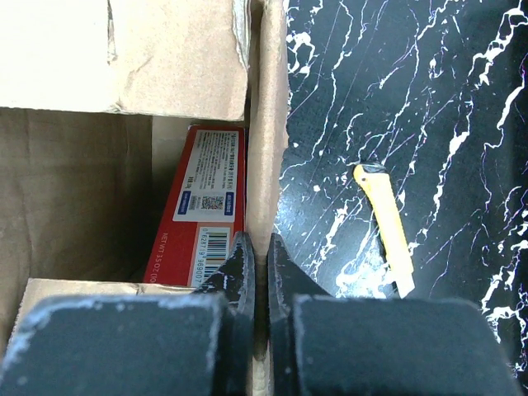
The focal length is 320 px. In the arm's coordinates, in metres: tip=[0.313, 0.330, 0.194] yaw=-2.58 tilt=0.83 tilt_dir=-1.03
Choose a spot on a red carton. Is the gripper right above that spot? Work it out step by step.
Red carton: at (202, 194)
Where the gripper would land: (263, 243)
Error right in the picture ≈ -0.039 m
Error up in the picture ≈ 0.023 m
Picture right, in the arm's axes = (cos(yaw), sin(yaw)) = (cos(-2.58), sin(-2.58)) = (-0.846, -0.533)
Picture up, in the arm's axes = (-sin(yaw), cos(yaw)) = (0.533, -0.846)
Move = error right × picture right + error up × picture up = -0.039 × (-0.846, -0.533) + 0.023 × (0.533, -0.846) = (0.045, 0.001) m
New position = tip + move = (0.313, 0.330) + (0.045, 0.001) = (0.358, 0.331) m
Distance to move = √(0.045² + 0.001²) = 0.045 m
Lined up (within 0.02 m)? 0.045 ≥ 0.02, so no
